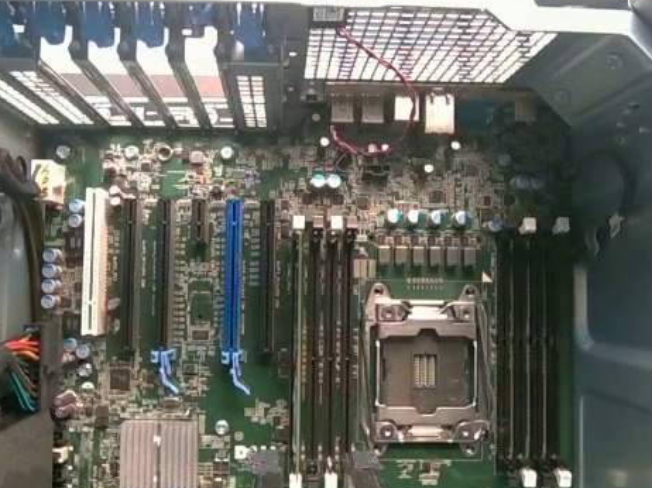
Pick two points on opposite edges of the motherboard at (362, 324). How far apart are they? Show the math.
Physical size ≈ 30.8 cm
Opposite edges: (63, 335), (570, 317)
Size in pixels = √((570 - 63)² + (335 - 317)²) = 507 px
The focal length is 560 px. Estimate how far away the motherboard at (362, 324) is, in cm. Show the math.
Depth = focal length · physical size / size in pixels = 560 · 30.8 / 507 = 34.0 cm
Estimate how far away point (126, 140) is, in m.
0.343
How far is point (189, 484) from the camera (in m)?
0.325
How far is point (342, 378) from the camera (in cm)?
33.3
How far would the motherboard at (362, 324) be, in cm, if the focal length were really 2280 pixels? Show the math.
Depth = focal length · physical size / size in pixels = 2280 · 30.8 / 507 = 138.5 cm
